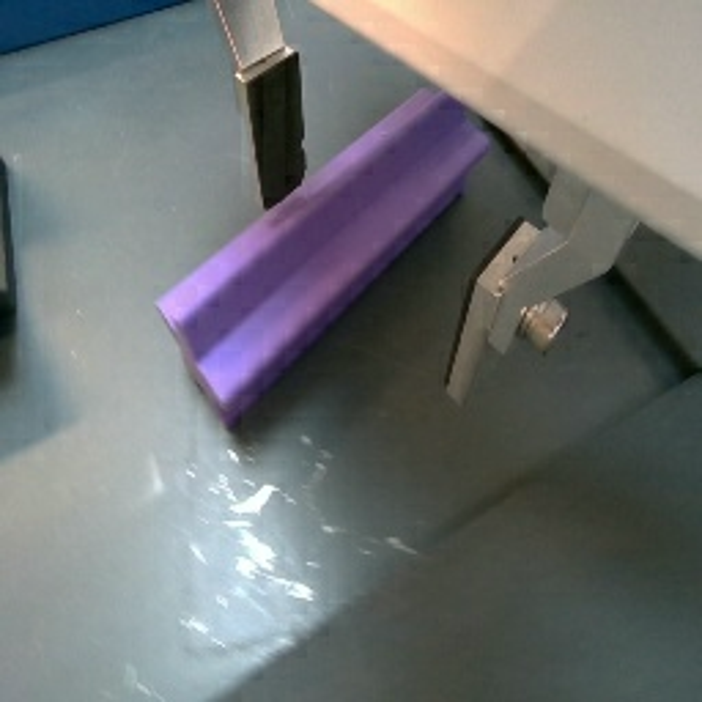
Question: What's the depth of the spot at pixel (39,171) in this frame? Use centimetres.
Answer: roughly 22.1 centimetres

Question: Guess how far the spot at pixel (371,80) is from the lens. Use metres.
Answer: roughly 0.258 metres

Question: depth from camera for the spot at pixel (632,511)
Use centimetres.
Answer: roughly 13.3 centimetres

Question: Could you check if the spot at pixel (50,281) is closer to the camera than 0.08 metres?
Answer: no

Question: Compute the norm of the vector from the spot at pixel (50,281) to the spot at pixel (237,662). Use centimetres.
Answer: roughly 15.1 centimetres

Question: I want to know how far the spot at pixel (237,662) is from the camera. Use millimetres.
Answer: roughly 134 millimetres

